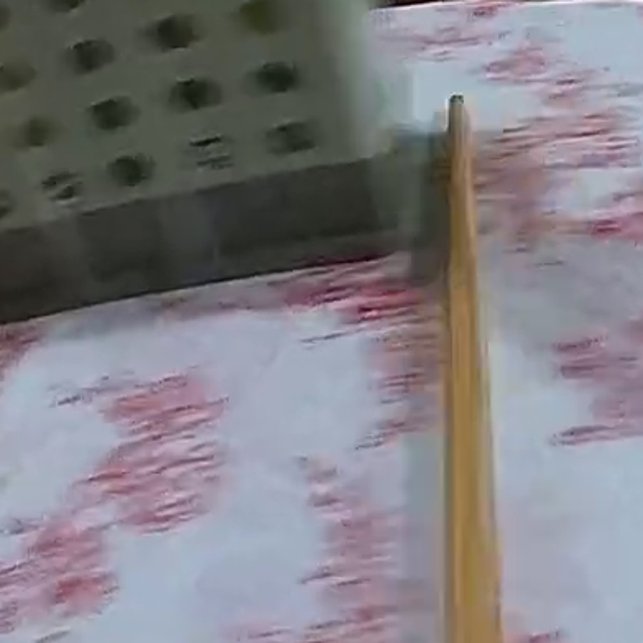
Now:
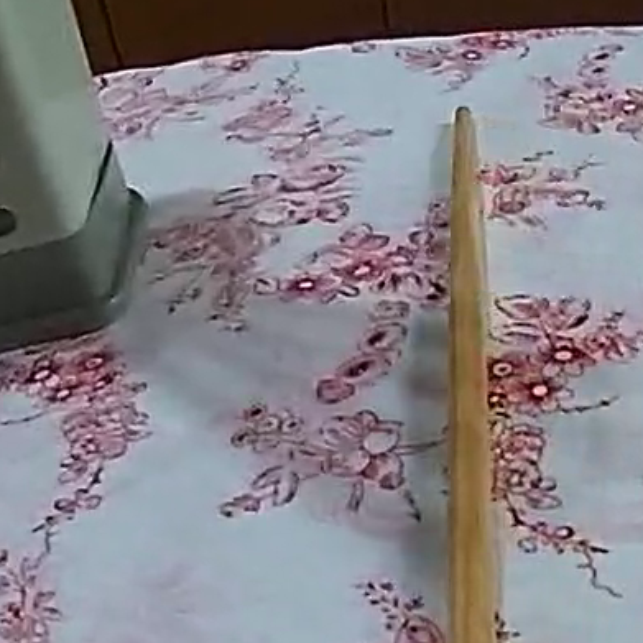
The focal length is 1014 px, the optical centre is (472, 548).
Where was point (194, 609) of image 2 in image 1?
[553, 533]
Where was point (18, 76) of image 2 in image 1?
out of view
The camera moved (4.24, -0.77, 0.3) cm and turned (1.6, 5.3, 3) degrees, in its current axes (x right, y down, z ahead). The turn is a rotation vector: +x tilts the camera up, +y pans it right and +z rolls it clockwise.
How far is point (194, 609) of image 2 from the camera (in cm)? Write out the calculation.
Same point in image 1: (553, 533)
Lens distortion: too large to triangulate
Estimated depth ≈ 15.8 cm
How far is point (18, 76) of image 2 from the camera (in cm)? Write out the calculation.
Same point in image 1: out of view, so can't triangulate
Estimated depth ≈ 16.5 cm
